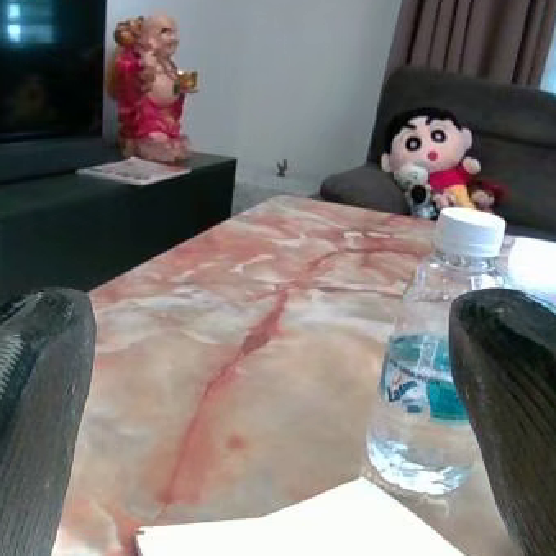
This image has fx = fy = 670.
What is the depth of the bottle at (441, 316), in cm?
31.7
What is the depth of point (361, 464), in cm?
33.9
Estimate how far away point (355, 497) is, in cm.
27.9
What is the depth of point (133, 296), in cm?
52.5
